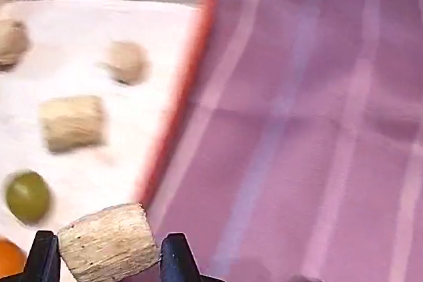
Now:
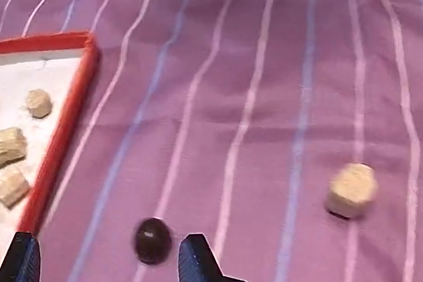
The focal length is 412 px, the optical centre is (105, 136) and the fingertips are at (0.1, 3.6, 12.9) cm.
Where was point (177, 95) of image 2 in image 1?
[334, 86]
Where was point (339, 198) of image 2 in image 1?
out of view
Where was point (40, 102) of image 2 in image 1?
[130, 61]
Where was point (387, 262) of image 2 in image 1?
out of view
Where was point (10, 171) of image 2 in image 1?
[82, 160]
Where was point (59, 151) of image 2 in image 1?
[168, 142]
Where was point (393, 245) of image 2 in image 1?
out of view
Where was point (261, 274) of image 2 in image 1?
out of view
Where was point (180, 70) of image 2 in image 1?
[336, 50]
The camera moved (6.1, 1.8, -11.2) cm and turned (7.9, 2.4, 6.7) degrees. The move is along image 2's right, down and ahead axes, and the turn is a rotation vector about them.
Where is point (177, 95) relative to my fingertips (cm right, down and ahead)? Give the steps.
In image 1: (334, 86)
Lens distortion: too large to triangulate
Depth by eye ≈ 32.0 cm
Right of the camera = (x - centre x) × depth / focal length = (177 - 105) × 32.0 / 412 = 5.6 cm
Down from the camera = (y - centre y) × depth / focal length = (95 - 136) × 32.0 / 412 = -3.2 cm
From the fingertips = (right, down, depth) - fingertips = (5.6, -3.2, 32.0) - (0.1, 3.6, 12.9) = (5.5, -6.8, 19.1) cm
If I closed now, would that point be between the fingertips? no
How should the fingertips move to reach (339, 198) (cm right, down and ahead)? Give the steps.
In image 1: out of view, so can't triangulate
Depth by eye ≈ 21.0 cm
Right of the camera ≈ 13.6 cm
Down from the camera ≈ 3.6 cm
From the fingertips = (right, down, depth) - fingertips = (13.6, 3.6, 21.0) - (0.1, 3.6, 12.9) = (13.5, 0.0, 8.1) cm
If I closed now, would that point be between the fingertips? no
